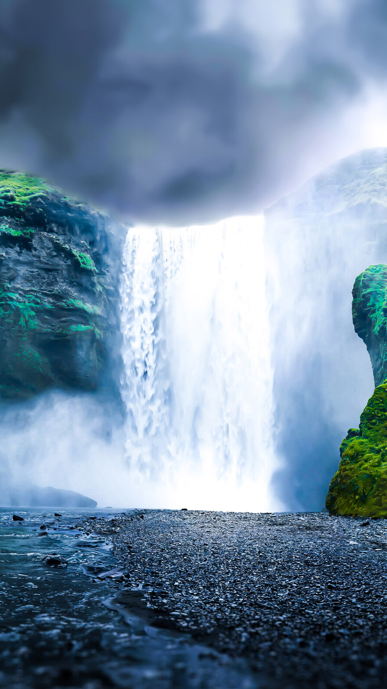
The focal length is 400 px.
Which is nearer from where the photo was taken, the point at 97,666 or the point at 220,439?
the point at 97,666

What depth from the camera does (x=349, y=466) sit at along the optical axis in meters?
20.3

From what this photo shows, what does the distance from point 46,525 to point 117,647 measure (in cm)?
1187

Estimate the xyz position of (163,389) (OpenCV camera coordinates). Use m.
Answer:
(-2.80, 4.07, 37.01)

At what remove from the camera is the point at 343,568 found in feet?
24.9

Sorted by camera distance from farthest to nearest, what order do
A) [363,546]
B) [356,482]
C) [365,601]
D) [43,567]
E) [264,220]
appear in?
[264,220]
[356,482]
[363,546]
[43,567]
[365,601]

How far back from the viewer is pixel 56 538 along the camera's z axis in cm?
1176

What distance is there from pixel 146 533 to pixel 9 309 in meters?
26.9

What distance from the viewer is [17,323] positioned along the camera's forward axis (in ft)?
110

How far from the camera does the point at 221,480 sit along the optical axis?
106ft

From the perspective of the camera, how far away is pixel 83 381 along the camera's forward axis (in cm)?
3683

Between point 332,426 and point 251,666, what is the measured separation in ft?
118

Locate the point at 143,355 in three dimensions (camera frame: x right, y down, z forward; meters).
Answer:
(-4.70, 1.01, 37.85)

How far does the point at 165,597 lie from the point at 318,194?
45.5 metres

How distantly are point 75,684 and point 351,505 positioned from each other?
17986 mm

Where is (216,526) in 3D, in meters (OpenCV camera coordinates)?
(0.81, 6.38, 14.20)

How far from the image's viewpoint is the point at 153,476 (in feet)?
112

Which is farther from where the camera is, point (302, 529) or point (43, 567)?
point (302, 529)

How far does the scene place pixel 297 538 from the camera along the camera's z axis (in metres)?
11.1

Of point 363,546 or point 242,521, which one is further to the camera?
point 242,521

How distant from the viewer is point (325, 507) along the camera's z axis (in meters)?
20.9

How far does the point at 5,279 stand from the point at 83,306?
22.1ft

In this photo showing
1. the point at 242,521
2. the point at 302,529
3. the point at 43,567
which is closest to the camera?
the point at 43,567
